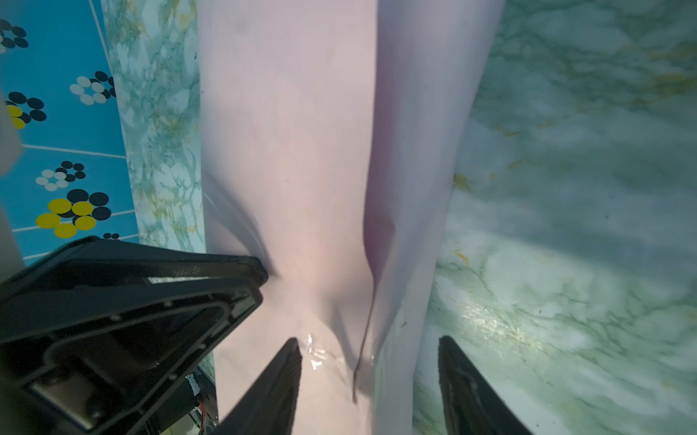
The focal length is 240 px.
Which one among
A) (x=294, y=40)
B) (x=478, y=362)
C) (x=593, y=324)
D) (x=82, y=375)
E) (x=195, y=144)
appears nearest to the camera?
(x=294, y=40)

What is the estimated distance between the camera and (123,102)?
16.61 inches

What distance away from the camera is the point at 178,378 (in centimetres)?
10.8

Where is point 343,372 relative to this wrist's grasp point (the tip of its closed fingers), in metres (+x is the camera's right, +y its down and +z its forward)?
(-0.009, 0.009, 0.002)

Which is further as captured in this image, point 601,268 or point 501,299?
point 501,299

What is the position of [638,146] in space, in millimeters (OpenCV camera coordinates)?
(108, -25, 97)

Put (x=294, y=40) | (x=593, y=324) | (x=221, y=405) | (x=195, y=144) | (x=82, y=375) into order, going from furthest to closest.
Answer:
(x=195, y=144) > (x=221, y=405) > (x=593, y=324) > (x=82, y=375) > (x=294, y=40)

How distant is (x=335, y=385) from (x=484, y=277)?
0.305 ft

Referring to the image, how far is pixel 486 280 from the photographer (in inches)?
5.41

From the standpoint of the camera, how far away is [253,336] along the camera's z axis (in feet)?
0.462

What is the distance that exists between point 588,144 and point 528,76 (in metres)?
0.039

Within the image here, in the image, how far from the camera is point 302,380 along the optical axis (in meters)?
0.115

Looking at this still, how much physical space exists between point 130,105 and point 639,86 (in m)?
0.604

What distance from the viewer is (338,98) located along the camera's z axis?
6.3 centimetres

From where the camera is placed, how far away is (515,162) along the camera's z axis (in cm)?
12.1

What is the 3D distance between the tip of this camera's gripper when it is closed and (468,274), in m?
0.078

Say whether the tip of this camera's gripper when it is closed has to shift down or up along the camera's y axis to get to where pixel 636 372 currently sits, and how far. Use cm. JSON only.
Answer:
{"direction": "down", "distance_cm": 1.8}

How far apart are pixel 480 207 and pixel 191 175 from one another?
0.355 m

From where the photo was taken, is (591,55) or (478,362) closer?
(591,55)

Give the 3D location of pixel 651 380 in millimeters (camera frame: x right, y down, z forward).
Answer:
(123, 70, 106)

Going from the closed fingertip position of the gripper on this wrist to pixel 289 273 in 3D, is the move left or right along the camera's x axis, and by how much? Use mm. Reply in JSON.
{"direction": "left", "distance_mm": 34}

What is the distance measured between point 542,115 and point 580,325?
9.6cm

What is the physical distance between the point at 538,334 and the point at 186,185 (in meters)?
0.412

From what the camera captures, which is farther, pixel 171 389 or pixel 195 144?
pixel 195 144

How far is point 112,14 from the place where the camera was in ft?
1.253

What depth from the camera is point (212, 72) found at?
10.2 centimetres

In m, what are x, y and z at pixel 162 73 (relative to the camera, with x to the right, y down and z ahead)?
(-0.274, -0.172, 0.321)
